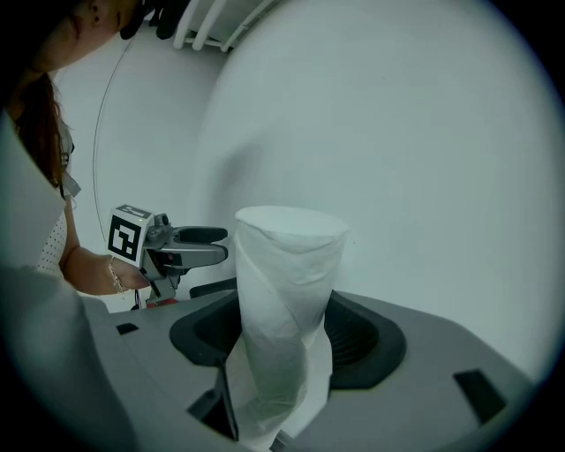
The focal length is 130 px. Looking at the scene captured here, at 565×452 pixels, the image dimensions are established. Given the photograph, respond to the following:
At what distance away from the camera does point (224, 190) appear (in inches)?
13.67

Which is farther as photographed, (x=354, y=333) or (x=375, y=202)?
(x=375, y=202)

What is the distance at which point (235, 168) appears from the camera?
307mm

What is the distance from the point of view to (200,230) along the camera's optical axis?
253 millimetres

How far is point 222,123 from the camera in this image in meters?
0.411

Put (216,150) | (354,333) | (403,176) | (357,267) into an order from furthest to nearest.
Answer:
(216,150) > (357,267) > (403,176) > (354,333)

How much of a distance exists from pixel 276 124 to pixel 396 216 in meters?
0.230

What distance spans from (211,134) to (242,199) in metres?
0.498

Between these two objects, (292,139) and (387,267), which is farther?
(292,139)

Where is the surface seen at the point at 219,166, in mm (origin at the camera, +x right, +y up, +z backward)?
(-210, 194, -388)

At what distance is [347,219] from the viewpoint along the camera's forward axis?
13.0 cm

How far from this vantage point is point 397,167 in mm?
94

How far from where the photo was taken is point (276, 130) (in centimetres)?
20.2

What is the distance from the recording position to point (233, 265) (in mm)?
310

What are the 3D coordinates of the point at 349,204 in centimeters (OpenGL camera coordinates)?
(6.8, 2.2, -12.9)

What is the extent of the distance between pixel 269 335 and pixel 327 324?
0.039 metres

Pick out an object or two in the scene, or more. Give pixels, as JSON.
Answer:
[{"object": "thin bracelet", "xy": [114, 275]}]

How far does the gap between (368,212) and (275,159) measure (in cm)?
16.2
